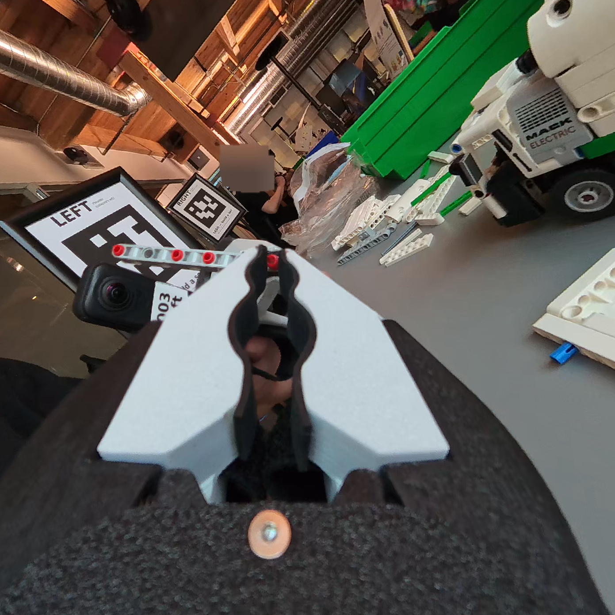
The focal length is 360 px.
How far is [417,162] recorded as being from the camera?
506mm

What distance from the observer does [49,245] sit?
0.50 meters

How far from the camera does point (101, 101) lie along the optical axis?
3.09 metres

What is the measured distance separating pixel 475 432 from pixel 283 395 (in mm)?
231

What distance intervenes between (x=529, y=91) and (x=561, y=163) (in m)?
0.04

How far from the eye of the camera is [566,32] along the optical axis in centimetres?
13.6

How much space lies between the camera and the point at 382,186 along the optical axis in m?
0.59

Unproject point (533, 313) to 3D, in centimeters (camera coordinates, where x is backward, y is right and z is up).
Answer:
(-17.8, 10.4, -0.2)

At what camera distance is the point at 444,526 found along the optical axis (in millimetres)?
54

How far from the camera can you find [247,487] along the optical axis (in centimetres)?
23.8

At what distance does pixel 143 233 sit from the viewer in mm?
607

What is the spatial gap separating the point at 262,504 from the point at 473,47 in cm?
57.0

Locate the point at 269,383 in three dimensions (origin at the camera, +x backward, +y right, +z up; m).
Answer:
(-0.277, -0.032, -0.058)

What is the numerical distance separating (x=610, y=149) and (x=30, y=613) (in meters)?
0.22

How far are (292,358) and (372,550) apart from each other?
0.576 feet

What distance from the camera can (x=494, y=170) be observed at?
8.40 inches

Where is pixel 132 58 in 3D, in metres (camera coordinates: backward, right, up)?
(-3.318, -1.793, 2.522)
